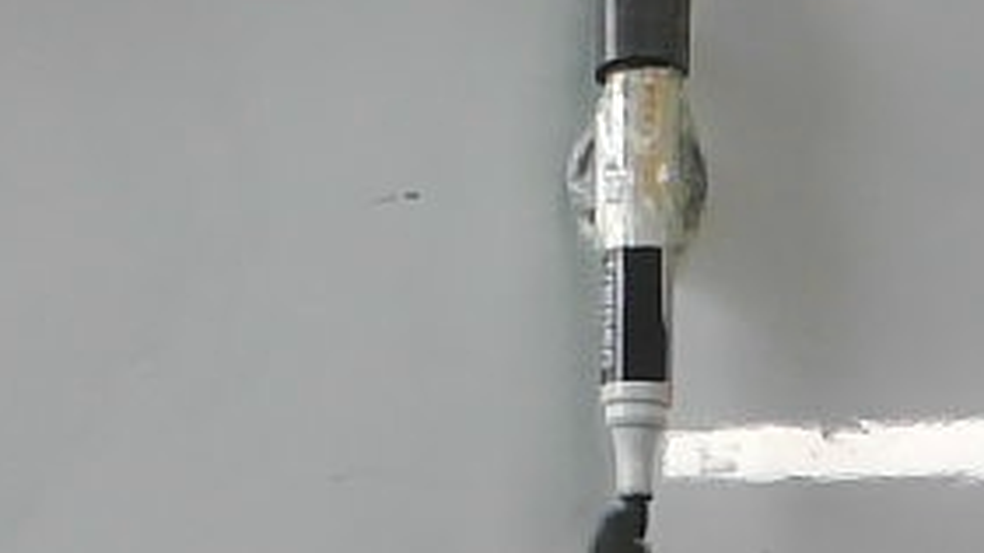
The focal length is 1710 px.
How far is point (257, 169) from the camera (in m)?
0.373
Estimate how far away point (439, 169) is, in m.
0.372
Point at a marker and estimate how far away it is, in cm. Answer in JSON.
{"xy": [635, 169], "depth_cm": 34.7}
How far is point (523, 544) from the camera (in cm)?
35.6
